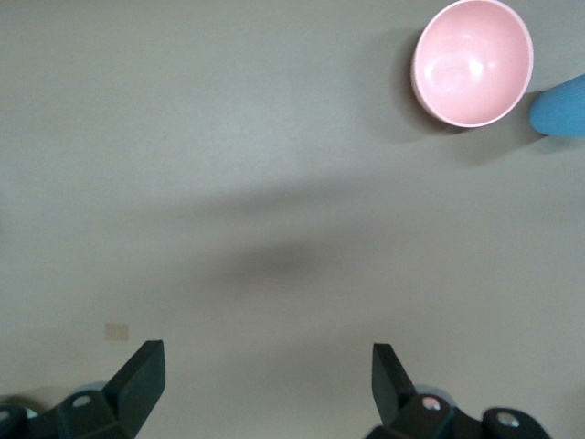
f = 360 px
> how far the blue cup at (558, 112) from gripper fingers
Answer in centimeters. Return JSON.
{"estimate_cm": 44.1}
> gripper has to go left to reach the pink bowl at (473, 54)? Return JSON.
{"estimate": false}
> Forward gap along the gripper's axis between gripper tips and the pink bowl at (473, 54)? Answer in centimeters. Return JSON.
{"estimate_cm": 28.5}
